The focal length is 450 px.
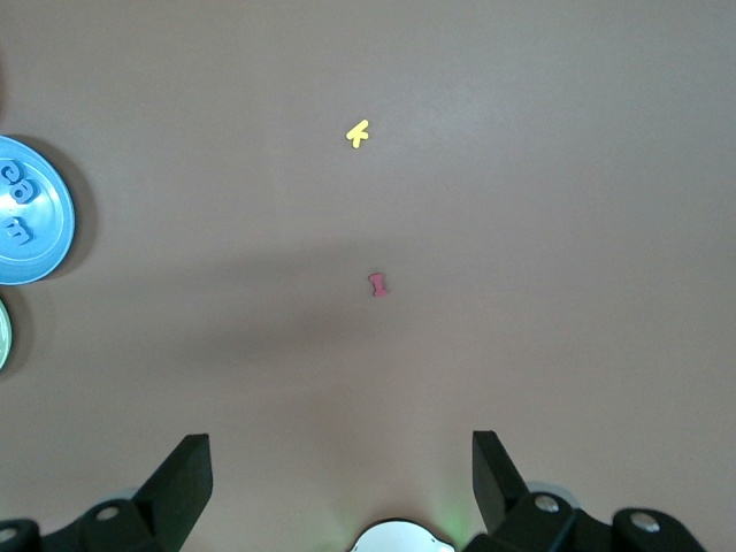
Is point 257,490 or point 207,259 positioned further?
point 257,490

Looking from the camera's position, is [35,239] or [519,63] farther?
[35,239]

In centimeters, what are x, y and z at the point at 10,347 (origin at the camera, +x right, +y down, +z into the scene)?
(-53.4, 10.4, 65.5)

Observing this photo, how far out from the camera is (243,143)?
0.58 m

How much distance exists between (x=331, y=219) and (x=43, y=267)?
403 mm

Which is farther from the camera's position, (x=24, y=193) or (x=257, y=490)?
(x=257, y=490)

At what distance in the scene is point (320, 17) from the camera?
0.55 metres

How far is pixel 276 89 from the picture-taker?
0.57m

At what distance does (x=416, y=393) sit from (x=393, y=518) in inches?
8.83

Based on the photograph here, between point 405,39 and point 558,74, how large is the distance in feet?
0.65

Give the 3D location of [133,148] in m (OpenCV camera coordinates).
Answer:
(-0.315, -0.172, 0.588)

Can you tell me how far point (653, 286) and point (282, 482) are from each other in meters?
0.63

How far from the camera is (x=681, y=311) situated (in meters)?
0.63

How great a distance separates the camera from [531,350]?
0.65 metres

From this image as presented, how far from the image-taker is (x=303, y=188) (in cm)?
59.7

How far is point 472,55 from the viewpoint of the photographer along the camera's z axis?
21.96 inches

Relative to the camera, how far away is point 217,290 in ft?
2.07
